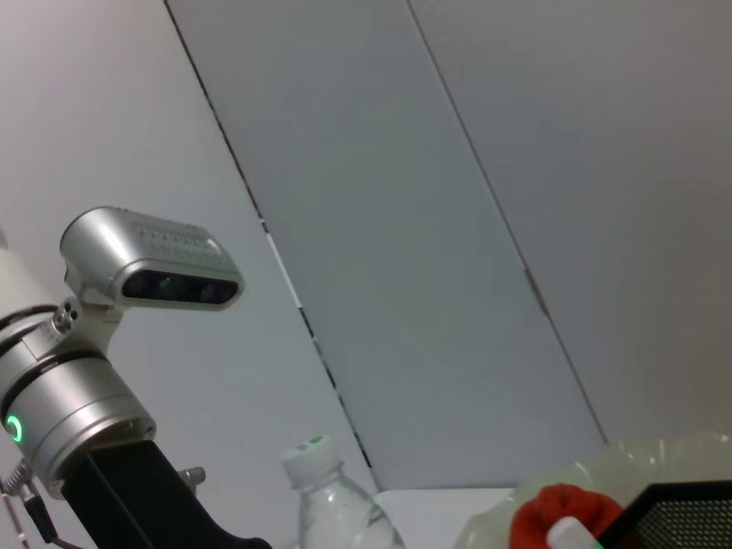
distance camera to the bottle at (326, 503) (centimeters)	39.9
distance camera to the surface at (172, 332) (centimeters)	86.7
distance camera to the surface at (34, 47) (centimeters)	84.3
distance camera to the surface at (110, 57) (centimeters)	89.1
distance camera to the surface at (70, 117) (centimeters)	84.9
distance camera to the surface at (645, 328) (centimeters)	56.3
